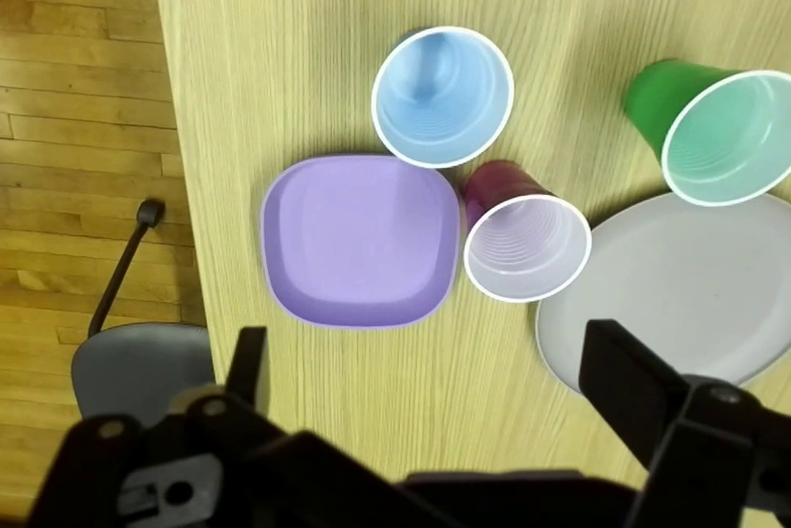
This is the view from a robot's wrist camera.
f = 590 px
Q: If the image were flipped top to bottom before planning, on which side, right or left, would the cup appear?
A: right
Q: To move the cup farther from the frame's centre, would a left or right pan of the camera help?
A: left
